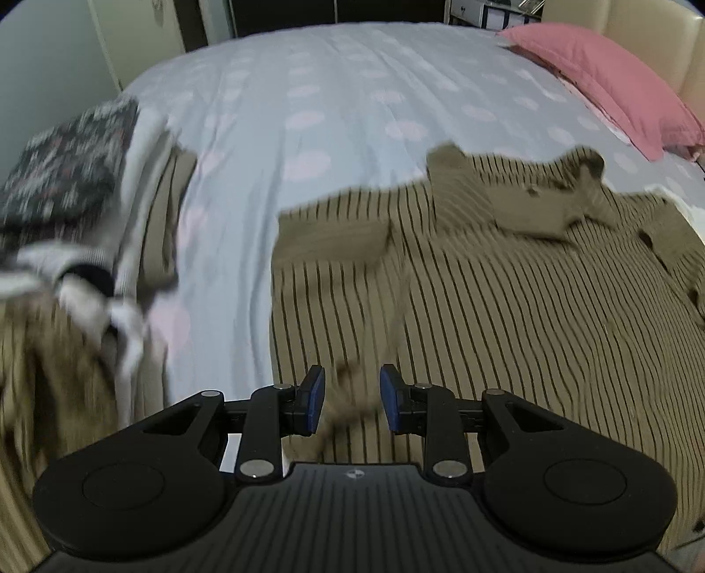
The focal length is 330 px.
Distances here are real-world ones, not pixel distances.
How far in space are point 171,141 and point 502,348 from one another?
0.498 metres

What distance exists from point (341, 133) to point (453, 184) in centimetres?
20.8

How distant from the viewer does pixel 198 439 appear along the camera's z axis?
66 mm

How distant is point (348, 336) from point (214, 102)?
0.621 metres

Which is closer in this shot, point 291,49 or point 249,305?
point 249,305

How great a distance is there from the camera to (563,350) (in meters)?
0.260

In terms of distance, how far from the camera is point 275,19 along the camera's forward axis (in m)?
1.462

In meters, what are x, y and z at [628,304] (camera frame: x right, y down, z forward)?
(0.314, 0.008, 0.284)

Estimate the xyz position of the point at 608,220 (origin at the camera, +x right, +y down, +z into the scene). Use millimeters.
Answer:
(349, -107, 348)

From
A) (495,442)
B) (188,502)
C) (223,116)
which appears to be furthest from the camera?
(223,116)

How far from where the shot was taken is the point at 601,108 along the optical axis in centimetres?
56.8

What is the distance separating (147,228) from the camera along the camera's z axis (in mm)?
296

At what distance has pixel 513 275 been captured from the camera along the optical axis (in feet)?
1.001

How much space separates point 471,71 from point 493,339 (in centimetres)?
73.9

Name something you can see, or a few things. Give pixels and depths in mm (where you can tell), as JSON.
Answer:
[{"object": "fabric", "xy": [347, 388], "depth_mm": 244}, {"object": "pink pillow", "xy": [617, 79]}, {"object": "dotted blue sheet", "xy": [308, 110], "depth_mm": 508}]

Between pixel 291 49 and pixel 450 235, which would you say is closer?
pixel 450 235

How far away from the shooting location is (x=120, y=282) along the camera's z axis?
0.248 m

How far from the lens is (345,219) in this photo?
34.0cm
